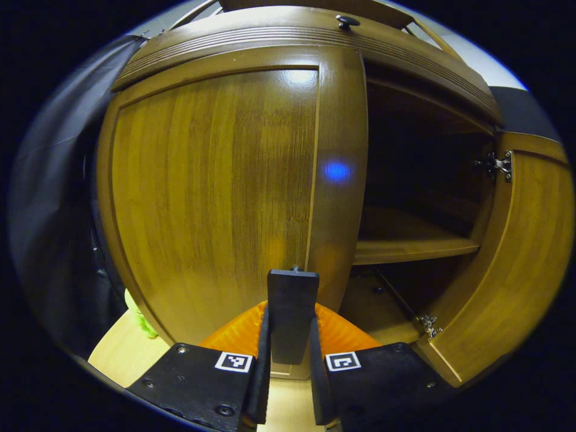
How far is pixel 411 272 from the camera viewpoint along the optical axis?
365mm

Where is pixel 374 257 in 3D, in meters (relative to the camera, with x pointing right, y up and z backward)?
(0.081, -0.044, -0.162)

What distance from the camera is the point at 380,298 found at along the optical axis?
1.317 ft

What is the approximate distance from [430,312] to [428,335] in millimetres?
57

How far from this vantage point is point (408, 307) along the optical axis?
1.075ft

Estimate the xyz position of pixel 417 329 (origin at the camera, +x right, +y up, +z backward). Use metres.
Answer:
(0.276, -0.276, -0.270)

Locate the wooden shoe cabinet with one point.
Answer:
(302,36)

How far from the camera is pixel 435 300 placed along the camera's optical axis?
0.860 ft

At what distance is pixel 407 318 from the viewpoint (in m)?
0.31

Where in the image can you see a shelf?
(416,246)

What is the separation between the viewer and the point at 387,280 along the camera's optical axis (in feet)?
1.45

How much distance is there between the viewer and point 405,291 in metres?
0.36

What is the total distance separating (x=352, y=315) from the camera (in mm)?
356
